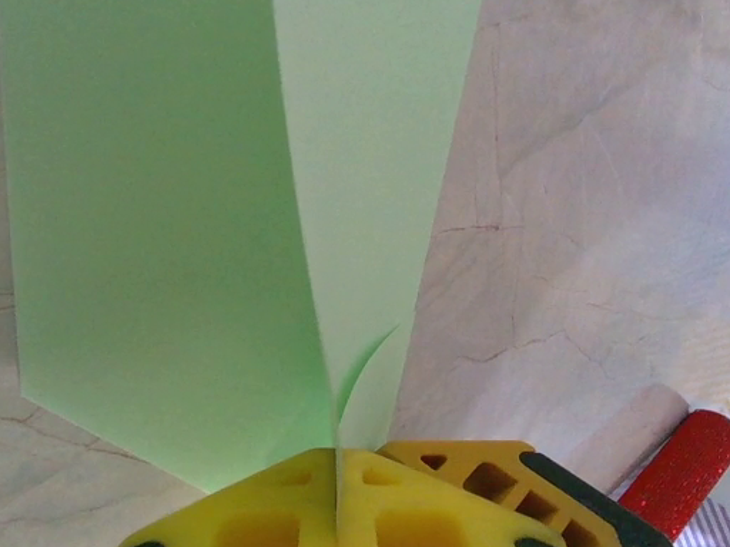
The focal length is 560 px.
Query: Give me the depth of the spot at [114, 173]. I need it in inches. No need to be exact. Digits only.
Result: 3
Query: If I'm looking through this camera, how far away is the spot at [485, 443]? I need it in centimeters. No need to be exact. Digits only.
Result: 15
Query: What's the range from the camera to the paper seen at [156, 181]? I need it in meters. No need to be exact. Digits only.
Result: 0.09
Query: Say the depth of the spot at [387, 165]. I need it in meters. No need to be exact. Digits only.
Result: 0.13
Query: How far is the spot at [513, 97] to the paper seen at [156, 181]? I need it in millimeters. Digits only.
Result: 100
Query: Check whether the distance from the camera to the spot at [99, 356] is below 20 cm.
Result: Yes.
